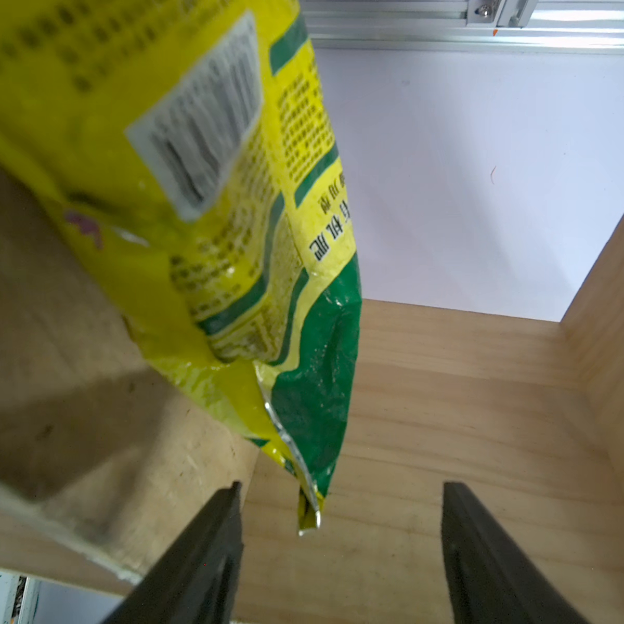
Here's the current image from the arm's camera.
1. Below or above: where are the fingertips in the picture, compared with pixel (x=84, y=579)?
Above.
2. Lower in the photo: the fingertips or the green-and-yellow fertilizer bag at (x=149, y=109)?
The fingertips.
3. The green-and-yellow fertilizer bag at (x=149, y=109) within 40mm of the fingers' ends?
No.
